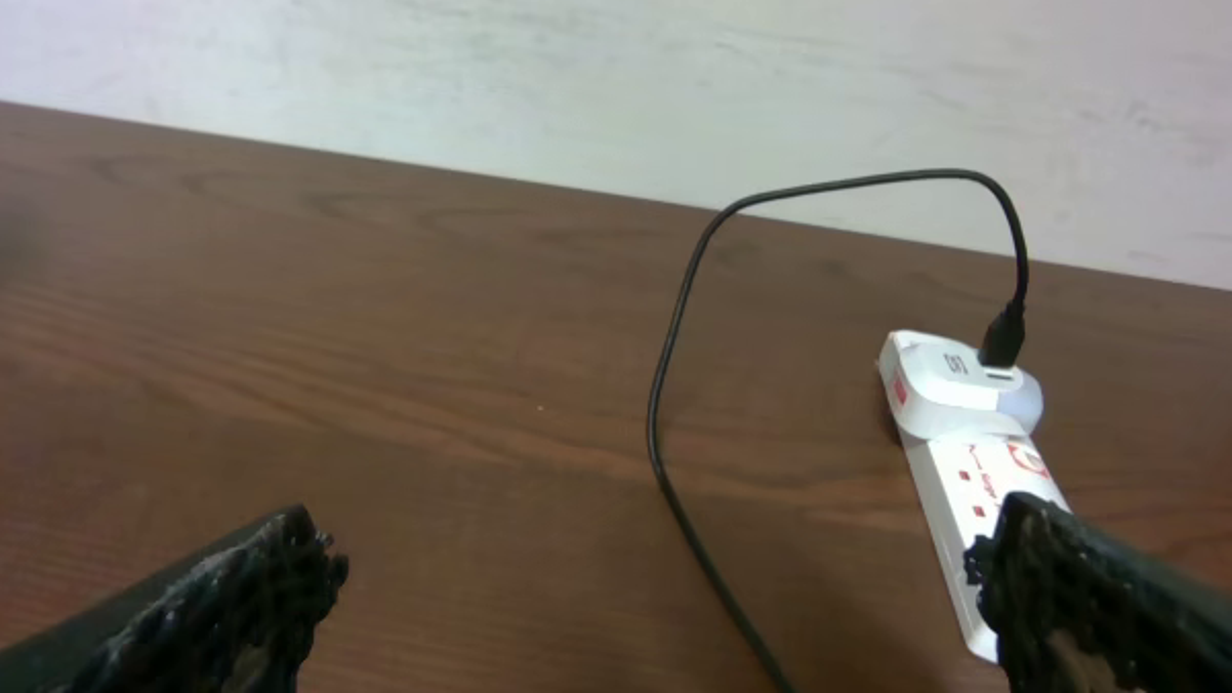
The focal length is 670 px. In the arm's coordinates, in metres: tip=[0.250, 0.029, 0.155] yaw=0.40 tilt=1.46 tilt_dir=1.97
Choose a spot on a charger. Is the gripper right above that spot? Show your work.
Charger: pixel (1003, 337)
Going straight down, the gripper lands: below the picture
Gap right in the picture: about 0.192 m
Gap up in the picture: about 0.229 m
Picture right, in the arm's axes = (cos(yaw), sin(yaw)) = (cos(0.40), sin(0.40)) = (0.921, 0.389)
Picture up, in the arm's axes = (-sin(yaw), cos(yaw)) = (-0.389, 0.921)
Move = gap right * picture right + gap up * picture up = 0.192 * (0.921, 0.389) + 0.229 * (-0.389, 0.921) = (0.088, 0.286) m
New position = tip + move = (0.250, 0.029) + (0.088, 0.286) = (0.338, 0.315) m
Distance to move = sqrt(0.088^2 + 0.286^2) = 0.299 m
Lined up (within 0.02 m)? 0.299 >= 0.02, so no
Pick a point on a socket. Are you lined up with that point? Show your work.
Socket: pixel (976, 466)
Going straight down, the gripper lands: below the picture
Gap right in the picture: about 0.172 m
Gap up in the picture: about 0.178 m
Picture right, in the arm's axes = (cos(yaw), sin(yaw)) = (cos(0.40), sin(0.40)) = (0.921, 0.389)
Picture up, in the arm's axes = (-sin(yaw), cos(yaw)) = (-0.389, 0.921)
Move = gap right * picture right + gap up * picture up = 0.172 * (0.921, 0.389) + 0.178 * (-0.389, 0.921) = (0.089, 0.231) m
New position = tip + move = (0.250, 0.029) + (0.089, 0.231) = (0.339, 0.260) m
Distance to move = sqrt(0.089^2 + 0.231^2) = 0.248 m
Lined up (within 0.02 m)? 0.248 >= 0.02, so no
